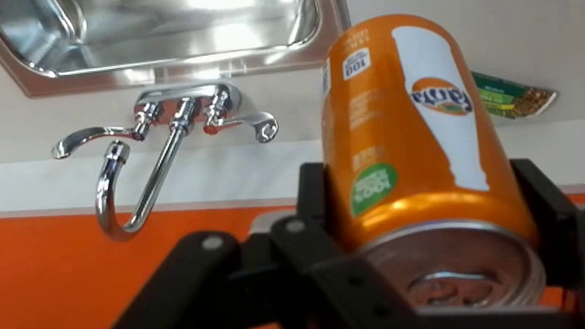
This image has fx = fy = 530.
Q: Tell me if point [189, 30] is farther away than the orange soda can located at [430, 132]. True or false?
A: true
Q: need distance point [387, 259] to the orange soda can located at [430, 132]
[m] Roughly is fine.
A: 0.04 m
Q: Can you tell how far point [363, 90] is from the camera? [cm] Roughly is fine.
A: 16 cm
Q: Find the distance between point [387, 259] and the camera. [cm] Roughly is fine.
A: 13 cm
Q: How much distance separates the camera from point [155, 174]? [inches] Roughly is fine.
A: 25 in
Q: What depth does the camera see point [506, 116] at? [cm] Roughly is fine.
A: 63 cm
